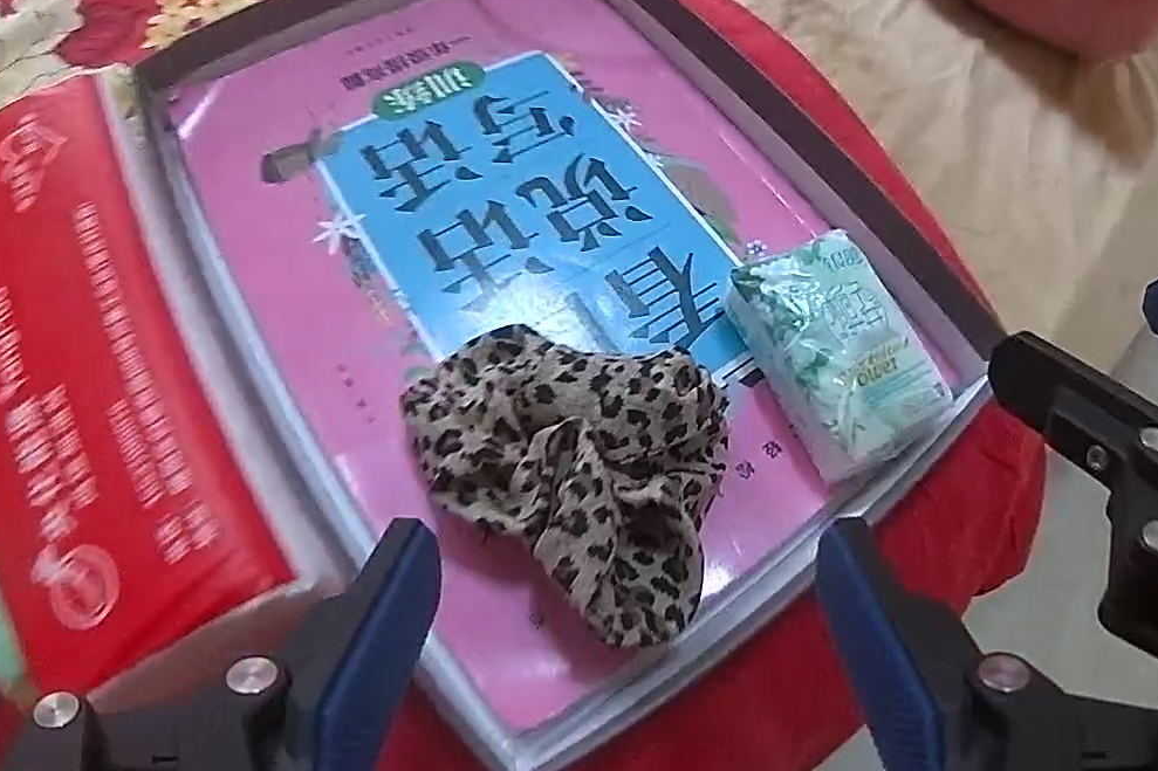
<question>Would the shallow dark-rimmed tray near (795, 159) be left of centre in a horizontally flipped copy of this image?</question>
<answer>yes</answer>
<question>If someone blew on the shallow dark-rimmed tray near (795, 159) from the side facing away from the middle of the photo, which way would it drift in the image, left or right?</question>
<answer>left</answer>
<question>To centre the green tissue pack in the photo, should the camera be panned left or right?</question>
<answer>right</answer>
